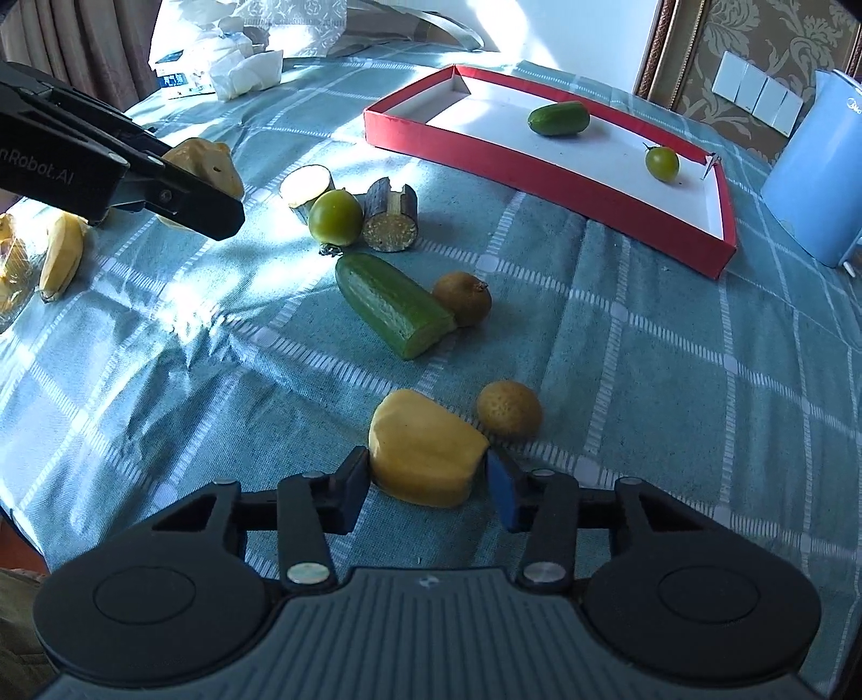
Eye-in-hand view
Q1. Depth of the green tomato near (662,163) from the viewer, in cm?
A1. approximately 30 cm

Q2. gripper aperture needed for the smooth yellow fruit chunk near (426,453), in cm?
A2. approximately 4 cm

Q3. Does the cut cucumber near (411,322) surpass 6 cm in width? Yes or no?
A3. no

